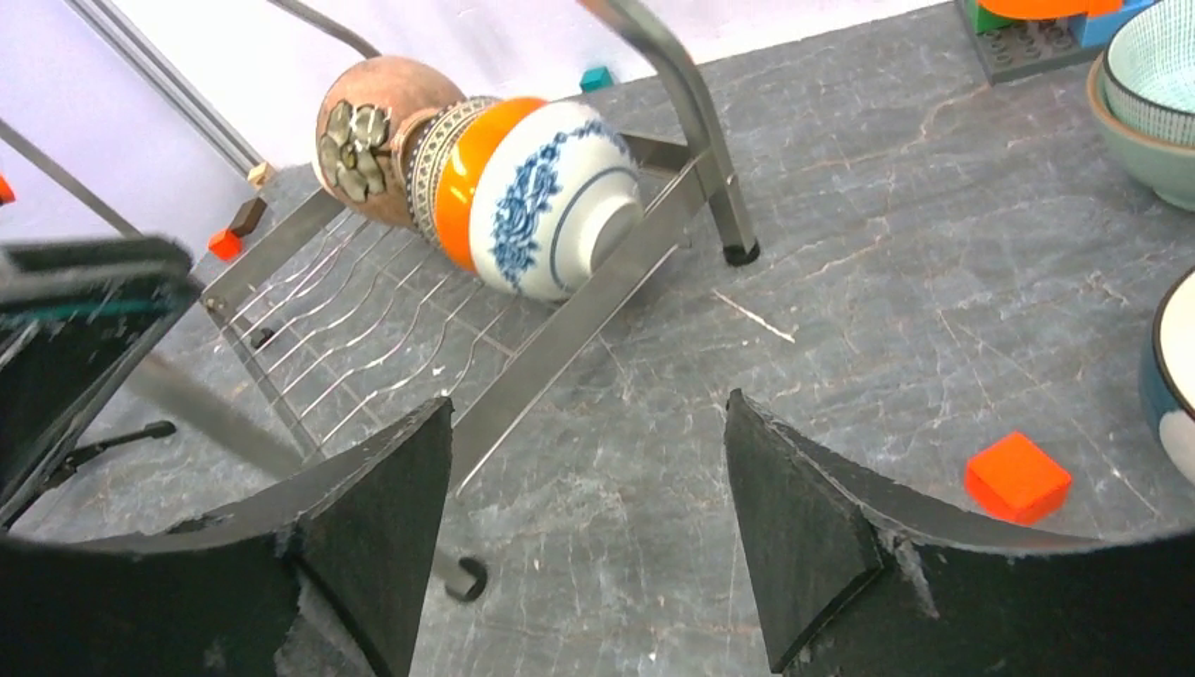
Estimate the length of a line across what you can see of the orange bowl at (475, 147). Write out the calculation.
Actual span ≈ 9.3 cm
Edges: (445, 253), (510, 100)
Span in the image = sqrt((510 - 445)^2 + (253 - 100)^2) = 166 px
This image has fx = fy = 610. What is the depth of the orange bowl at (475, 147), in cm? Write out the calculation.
Distance from the camera = focal length * actual span / span in the image = 610 * 9.3 / 166 = 34.2 cm
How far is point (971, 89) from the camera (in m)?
0.409
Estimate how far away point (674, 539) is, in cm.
30.1
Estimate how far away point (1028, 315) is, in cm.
29.7
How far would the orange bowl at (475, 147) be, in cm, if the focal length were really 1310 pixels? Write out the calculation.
Distance from the camera = focal length * actual span / span in the image = 1310 * 9.3 / 166 = 73.4 cm
